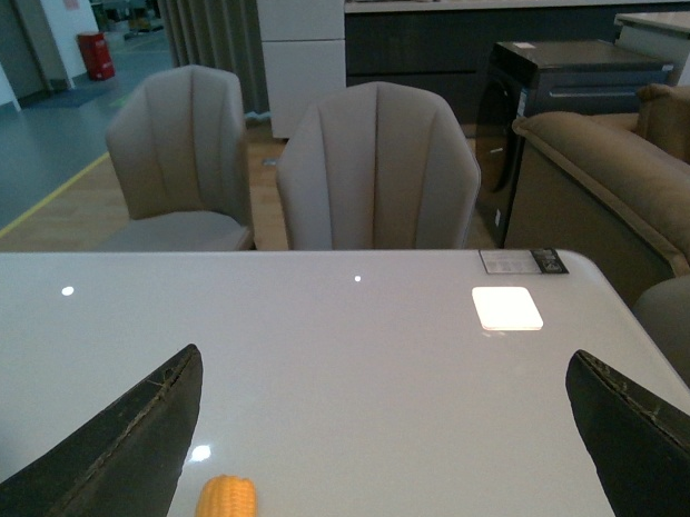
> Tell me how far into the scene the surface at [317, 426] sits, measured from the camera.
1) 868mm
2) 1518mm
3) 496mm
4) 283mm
3
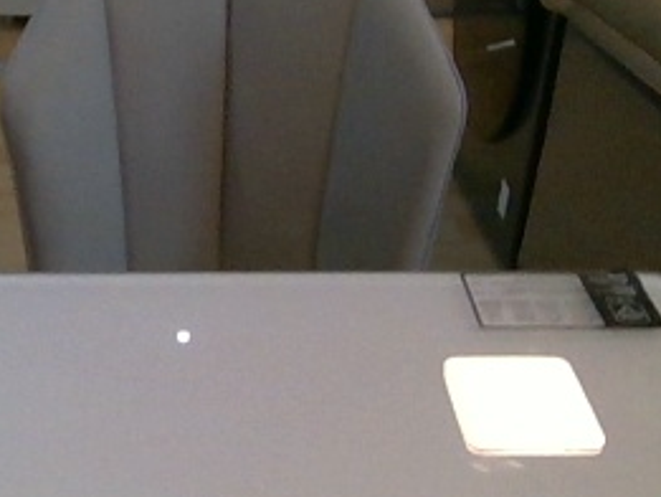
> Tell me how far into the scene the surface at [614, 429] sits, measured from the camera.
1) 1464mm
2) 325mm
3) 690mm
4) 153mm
3
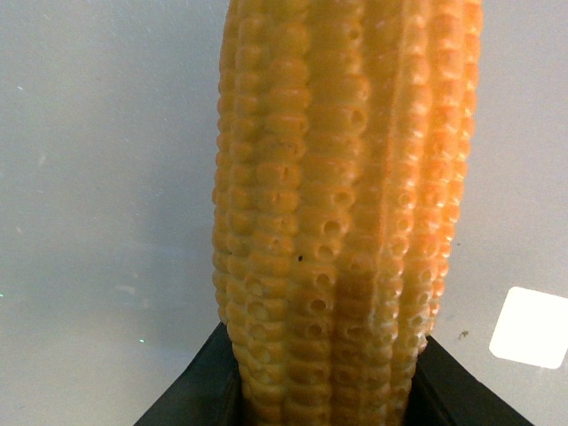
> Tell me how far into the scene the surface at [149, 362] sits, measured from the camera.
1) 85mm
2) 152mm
2
